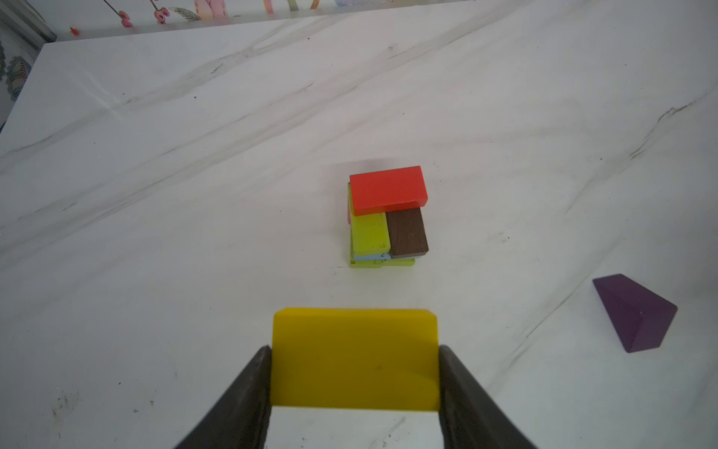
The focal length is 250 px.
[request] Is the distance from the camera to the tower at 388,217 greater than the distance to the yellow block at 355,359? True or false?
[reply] True
